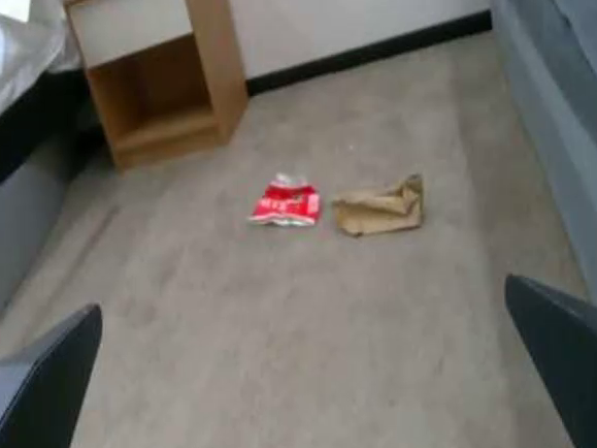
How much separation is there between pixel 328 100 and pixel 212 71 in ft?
1.183

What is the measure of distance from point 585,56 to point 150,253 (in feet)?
3.102

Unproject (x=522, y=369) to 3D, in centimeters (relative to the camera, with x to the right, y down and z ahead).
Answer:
(29.8, 14.6, 69.6)

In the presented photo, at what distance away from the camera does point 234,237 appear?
114.8 centimetres

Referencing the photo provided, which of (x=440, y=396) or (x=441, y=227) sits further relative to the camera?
(x=441, y=227)

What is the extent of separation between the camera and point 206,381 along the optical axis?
83.6 centimetres

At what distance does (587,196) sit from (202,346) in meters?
0.617

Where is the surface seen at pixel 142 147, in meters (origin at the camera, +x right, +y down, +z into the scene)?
(-0.507, -0.186, 1.629)

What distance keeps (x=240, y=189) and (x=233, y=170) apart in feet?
0.371

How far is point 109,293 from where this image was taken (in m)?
1.121

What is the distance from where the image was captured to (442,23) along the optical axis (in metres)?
1.662

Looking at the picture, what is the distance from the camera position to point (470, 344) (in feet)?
2.467

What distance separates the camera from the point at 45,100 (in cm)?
145.5

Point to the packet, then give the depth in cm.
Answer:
(286, 204), 114.4 cm

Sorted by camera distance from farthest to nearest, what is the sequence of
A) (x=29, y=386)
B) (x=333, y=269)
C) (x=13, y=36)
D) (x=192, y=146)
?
1. (x=192, y=146)
2. (x=13, y=36)
3. (x=333, y=269)
4. (x=29, y=386)

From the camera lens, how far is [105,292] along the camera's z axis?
1.128 meters

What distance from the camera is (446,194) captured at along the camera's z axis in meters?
1.050

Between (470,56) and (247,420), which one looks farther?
(470,56)
